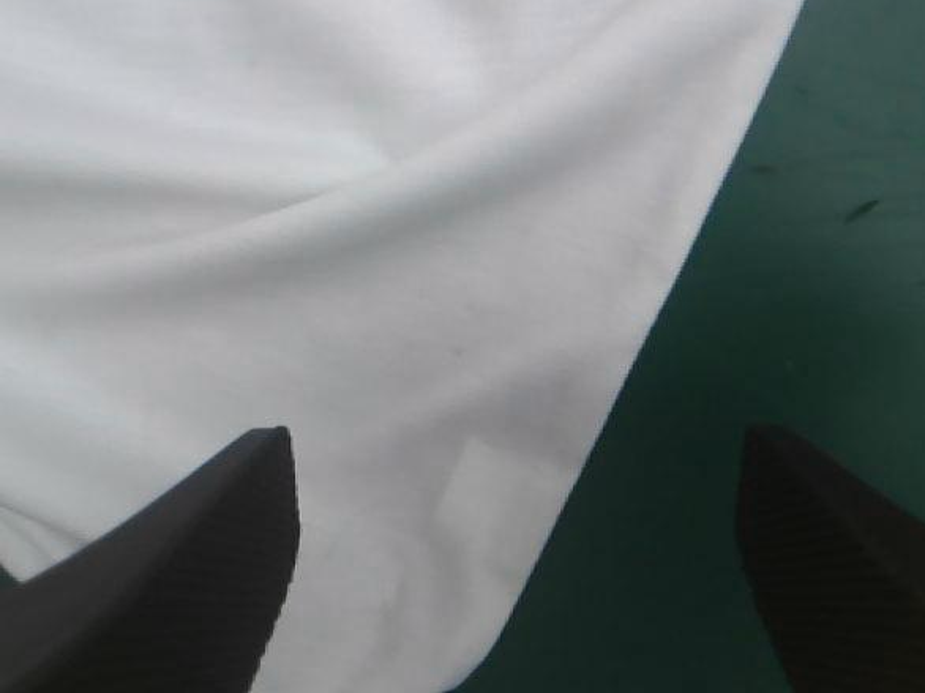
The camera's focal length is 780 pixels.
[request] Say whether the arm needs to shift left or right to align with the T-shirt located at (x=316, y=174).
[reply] Left.
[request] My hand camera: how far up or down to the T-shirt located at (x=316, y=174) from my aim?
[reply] Up 37 mm.
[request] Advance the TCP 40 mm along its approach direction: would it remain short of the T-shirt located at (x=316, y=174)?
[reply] Yes.
